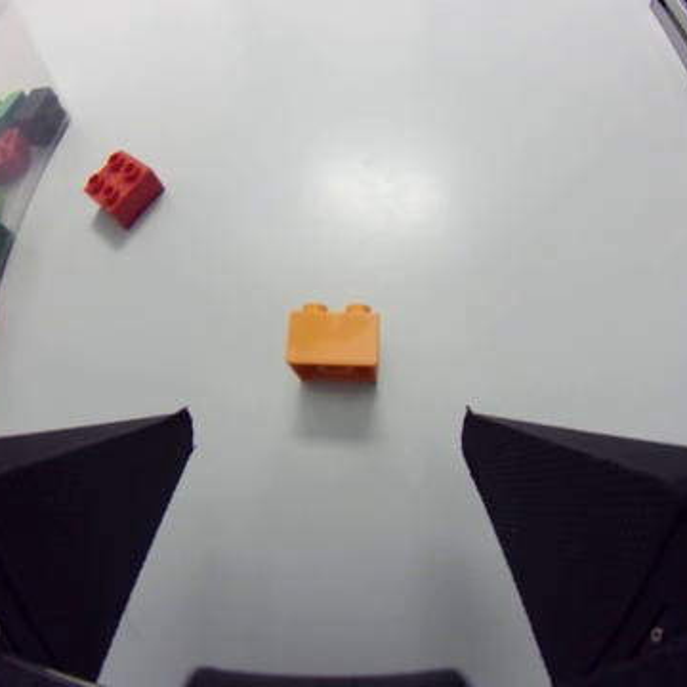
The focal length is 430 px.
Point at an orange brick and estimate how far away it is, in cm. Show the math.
Position in the image: (333, 336)
Opposite edges: (289, 341), (376, 343)
Size in pixels = sqrt((376 - 289)^2 + (343 - 341)^2) = 87 px
Physical size: about 3.0 cm
Distance = focal length * physical size / size in pixels = 430 * 3.0 / 87 = 14.8 cm
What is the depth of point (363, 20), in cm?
25.7
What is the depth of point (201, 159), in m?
0.22
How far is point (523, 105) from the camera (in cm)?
21.5
